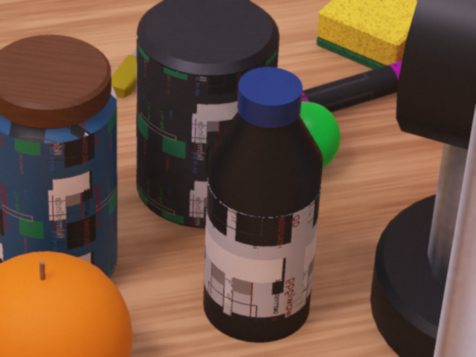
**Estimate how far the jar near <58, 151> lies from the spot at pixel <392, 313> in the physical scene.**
7.2 in

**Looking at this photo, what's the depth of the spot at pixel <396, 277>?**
34.5 in

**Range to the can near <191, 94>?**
35.1 in

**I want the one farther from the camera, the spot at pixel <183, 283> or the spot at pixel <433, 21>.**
the spot at pixel <183, 283>

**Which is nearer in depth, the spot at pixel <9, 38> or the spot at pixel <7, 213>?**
the spot at pixel <7, 213>

